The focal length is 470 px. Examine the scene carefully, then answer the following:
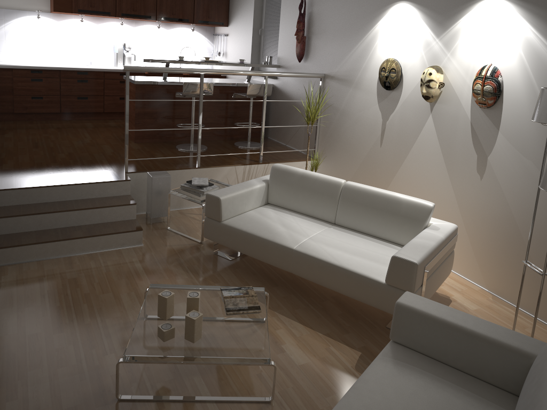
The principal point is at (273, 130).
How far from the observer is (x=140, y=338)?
7.98ft

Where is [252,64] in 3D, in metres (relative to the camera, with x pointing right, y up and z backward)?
(-0.28, 0.89, -6.30)

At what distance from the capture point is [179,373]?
2.55 metres

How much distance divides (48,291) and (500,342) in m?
2.84

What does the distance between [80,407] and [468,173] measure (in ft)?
10.3

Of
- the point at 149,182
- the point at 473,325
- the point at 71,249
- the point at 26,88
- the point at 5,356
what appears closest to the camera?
the point at 473,325

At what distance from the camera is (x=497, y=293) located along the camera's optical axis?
363 cm

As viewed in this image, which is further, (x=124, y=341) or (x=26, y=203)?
(x=26, y=203)

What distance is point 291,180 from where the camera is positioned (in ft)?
13.4

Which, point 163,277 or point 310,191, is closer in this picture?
point 163,277

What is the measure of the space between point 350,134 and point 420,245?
2228 mm

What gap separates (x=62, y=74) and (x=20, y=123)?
3.00 feet

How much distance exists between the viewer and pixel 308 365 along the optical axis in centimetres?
269

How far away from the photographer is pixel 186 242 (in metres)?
4.20

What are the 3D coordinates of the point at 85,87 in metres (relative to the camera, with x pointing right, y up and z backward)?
(-2.85, 0.64, -7.09)

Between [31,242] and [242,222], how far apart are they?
164 centimetres

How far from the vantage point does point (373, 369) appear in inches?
83.6

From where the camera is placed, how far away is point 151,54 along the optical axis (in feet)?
26.6

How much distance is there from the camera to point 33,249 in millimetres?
3653

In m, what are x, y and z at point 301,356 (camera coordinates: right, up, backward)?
(0.17, -1.34, -2.76)

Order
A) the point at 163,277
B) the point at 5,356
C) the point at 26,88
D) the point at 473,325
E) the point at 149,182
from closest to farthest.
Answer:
the point at 473,325
the point at 5,356
the point at 163,277
the point at 149,182
the point at 26,88

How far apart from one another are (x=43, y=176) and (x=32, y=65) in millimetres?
3186
